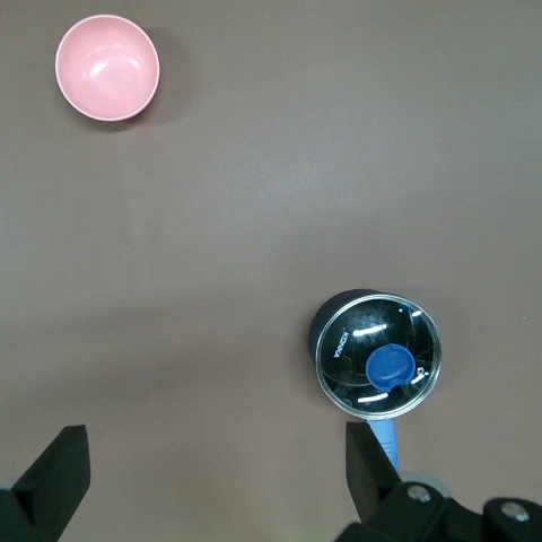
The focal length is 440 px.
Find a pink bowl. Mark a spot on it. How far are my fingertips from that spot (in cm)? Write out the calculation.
Where the fingertips would meet: at (218, 431), depth ≈ 16.4 cm
Pink bowl: at (106, 59), depth ≈ 61.0 cm
Forward = object depth - fingertip depth = 61.0 - 16.4 = 44.6 cm
Right of the fingertips ≈ -18.6 cm
Down from the fingertips ≈ -36.0 cm
Total distance = sqrt(forward^2 + right^2 + down^2) = sqrt(44.6^2 + (-18.6)^2 + (-36.0)^2) = 60.3 cm
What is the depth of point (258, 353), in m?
0.664
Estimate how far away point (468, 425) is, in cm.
68.3
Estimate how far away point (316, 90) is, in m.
0.625
